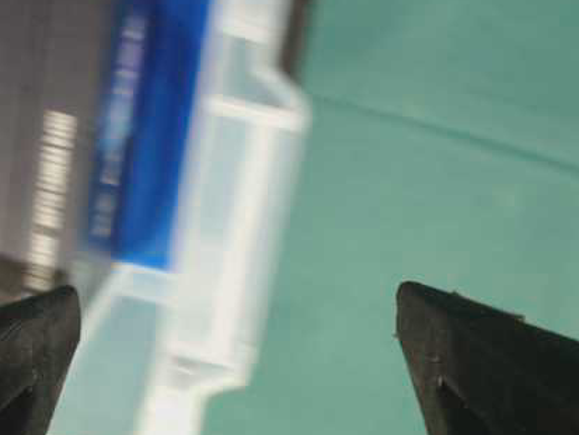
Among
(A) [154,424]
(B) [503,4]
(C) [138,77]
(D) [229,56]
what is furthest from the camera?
(B) [503,4]

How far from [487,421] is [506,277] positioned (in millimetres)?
310

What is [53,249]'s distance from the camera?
29.7 cm

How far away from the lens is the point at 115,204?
34.4 centimetres

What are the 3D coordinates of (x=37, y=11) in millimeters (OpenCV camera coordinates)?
(-76, -62, 275)

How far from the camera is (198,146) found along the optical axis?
234mm

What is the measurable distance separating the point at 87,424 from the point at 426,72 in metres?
0.206

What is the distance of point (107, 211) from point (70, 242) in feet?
0.123

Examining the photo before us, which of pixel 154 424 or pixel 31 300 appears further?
pixel 154 424

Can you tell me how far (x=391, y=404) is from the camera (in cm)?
43.7

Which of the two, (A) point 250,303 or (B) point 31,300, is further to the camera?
(A) point 250,303

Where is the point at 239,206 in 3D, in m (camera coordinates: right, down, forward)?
(-0.013, -0.003, 0.239)

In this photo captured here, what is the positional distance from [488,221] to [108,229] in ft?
0.557

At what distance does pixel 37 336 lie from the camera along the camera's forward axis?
0.421 feet

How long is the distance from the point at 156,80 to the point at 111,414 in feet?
0.459

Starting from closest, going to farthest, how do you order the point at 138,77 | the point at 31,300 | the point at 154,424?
1. the point at 31,300
2. the point at 154,424
3. the point at 138,77

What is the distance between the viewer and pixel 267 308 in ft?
1.403

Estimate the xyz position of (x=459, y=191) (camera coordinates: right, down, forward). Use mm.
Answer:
(74, -11, 405)

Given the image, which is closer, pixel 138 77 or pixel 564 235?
pixel 138 77

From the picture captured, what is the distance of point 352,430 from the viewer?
1.453ft

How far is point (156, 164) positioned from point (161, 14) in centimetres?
6.2

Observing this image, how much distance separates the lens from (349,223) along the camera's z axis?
413 mm

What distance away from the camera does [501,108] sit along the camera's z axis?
39.4 centimetres
